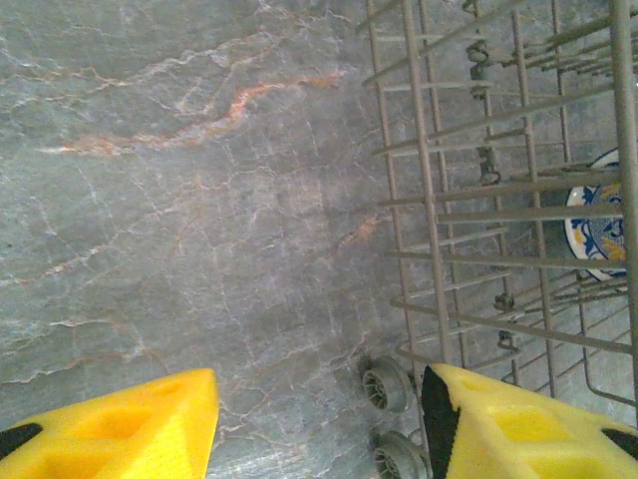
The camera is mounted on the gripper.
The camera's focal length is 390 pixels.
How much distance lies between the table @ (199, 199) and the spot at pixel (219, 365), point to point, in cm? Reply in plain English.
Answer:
Taking depth into account, the table @ (199, 199) and the spot at pixel (219, 365) are 9.2 cm apart.
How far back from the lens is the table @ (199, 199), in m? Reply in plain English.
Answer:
The table @ (199, 199) sits 0.211 m from the camera.
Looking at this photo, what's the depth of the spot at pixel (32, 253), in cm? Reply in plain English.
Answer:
The range from the camera to the spot at pixel (32, 253) is 17.3 cm.
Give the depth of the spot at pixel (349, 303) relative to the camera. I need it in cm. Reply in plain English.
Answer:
Relative to the camera, the spot at pixel (349, 303) sits at a depth of 26.1 cm.
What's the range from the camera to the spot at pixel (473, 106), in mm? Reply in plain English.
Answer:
Looking through the camera, the spot at pixel (473, 106) is about 329 mm away.
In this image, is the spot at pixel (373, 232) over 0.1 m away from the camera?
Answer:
yes
